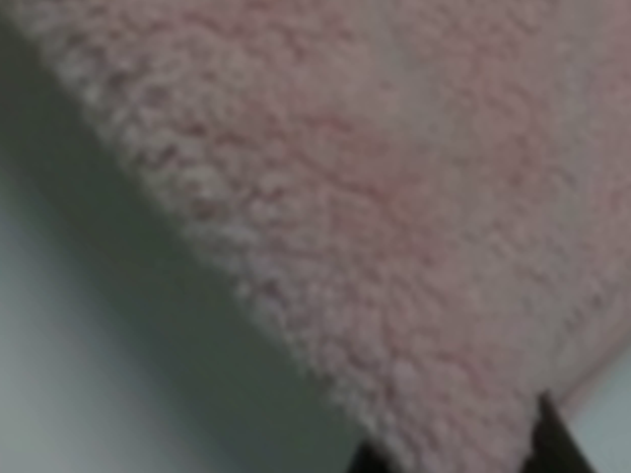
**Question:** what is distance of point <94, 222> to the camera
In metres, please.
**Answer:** 0.20

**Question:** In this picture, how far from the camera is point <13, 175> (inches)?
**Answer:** 8

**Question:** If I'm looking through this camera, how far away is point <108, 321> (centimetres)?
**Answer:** 20

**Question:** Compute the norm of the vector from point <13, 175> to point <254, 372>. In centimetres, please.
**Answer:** 5

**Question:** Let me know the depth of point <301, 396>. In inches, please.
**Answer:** 8

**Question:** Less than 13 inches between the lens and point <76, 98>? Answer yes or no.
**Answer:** yes

